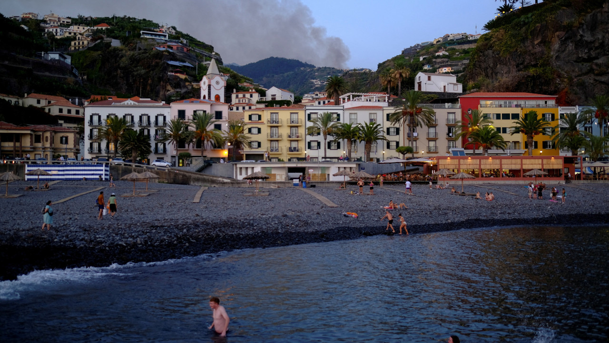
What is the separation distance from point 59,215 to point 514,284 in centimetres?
2440

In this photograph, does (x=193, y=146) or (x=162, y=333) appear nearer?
(x=162, y=333)

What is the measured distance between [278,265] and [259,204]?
48.1ft

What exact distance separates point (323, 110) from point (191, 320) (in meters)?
62.6

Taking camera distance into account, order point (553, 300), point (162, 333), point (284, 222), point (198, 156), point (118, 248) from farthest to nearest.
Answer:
point (198, 156) > point (284, 222) > point (118, 248) > point (553, 300) > point (162, 333)

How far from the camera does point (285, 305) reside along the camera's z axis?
618 inches

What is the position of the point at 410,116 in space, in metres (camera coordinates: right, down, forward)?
(16.06, -8.37, 68.69)

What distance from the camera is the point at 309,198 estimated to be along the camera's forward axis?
39.4 metres

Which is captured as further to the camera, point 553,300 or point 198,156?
point 198,156

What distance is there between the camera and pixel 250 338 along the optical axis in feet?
42.2

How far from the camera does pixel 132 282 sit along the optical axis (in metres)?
17.7

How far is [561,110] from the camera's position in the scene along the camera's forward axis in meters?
74.2

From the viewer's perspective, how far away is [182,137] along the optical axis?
69125 millimetres

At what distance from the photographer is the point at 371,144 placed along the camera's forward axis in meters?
71.4

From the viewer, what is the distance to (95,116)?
71.0 metres

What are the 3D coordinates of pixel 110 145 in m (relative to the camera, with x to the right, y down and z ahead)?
(-30.26, -4.11, 70.81)

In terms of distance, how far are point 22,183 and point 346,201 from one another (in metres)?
32.7

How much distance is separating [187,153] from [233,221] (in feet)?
142

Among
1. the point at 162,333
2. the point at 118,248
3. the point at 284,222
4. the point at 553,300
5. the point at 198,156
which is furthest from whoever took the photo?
the point at 198,156

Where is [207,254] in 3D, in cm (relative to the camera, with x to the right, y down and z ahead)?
(-486, 415, 2273)

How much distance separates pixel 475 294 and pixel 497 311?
1.79 metres

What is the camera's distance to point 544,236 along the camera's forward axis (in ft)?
95.2

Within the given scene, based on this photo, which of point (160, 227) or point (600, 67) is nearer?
point (160, 227)
